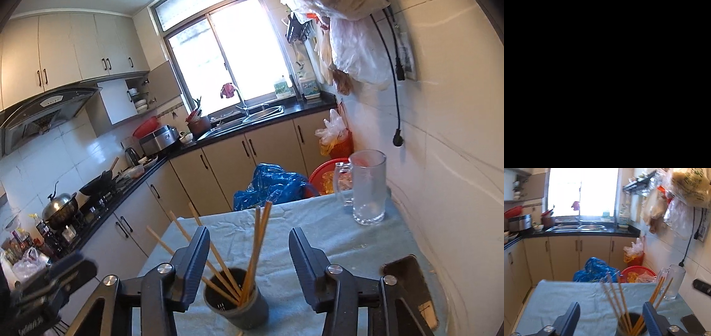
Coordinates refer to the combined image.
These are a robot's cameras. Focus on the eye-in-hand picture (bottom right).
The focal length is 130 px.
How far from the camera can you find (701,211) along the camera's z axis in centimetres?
52.1

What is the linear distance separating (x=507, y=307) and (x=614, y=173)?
7.471 ft

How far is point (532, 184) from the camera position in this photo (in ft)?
4.965

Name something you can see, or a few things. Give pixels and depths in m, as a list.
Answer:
- blue-grey cloth (584, 298): 0.475 m
- blue bag (594, 268): 0.935 m
- red basin (637, 271): 1.020 m

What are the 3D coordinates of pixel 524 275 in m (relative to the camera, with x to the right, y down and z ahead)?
(-1.064, 0.258, 1.331)

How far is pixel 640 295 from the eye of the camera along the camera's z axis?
1.705 ft

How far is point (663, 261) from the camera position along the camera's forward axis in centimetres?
93.9

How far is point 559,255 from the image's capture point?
143.0 cm

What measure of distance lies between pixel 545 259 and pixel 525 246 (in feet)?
1.056

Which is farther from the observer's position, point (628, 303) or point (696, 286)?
point (628, 303)

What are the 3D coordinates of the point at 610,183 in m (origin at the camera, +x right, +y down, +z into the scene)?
(0.047, -1.120, 1.794)

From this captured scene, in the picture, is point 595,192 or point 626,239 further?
point 595,192

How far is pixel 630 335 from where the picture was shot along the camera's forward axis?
0.872ft

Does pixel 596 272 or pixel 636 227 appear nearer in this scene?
pixel 596 272

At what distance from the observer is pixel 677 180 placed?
0.446 metres

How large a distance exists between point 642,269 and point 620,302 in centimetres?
58.7

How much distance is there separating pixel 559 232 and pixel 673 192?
1.217m

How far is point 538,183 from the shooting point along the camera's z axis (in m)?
1.541
